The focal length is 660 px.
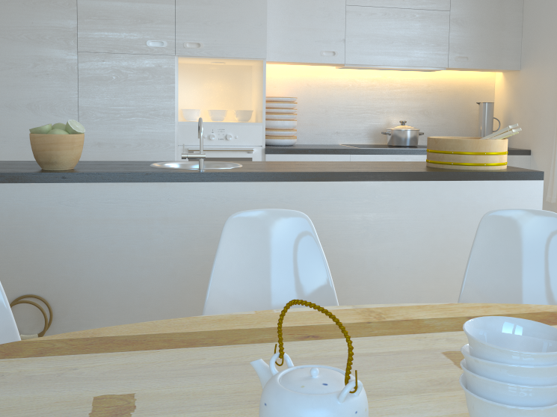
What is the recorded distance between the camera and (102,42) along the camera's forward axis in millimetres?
4202

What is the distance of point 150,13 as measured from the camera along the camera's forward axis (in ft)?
13.9

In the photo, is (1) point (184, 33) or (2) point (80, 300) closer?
(2) point (80, 300)

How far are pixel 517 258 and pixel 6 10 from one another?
3.43 meters

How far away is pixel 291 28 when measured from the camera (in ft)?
15.1

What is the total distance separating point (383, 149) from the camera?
15.2 ft

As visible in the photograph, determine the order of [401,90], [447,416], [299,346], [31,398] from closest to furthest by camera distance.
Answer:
[447,416] < [31,398] < [299,346] < [401,90]

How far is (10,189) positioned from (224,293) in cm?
107

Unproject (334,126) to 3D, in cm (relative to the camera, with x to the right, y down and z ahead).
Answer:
(44, -64, 515)

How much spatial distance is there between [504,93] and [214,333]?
441 centimetres

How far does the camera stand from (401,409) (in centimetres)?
105

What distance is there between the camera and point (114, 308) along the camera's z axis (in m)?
2.65

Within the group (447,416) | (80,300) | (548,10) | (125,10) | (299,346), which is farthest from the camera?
(548,10)

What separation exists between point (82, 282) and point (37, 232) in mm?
257

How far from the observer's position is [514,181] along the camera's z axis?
2880 mm

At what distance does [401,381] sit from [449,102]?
14.6ft

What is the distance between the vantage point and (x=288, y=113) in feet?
15.7

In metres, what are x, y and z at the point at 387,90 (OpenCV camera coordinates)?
(0.87, -0.94, 5.18)

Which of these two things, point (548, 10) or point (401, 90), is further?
point (401, 90)

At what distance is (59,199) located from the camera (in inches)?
101

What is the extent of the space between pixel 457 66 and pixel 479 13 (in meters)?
0.43

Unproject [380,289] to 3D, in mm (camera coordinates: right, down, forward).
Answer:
(440, 347, 2840)

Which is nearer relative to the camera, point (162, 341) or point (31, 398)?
point (31, 398)
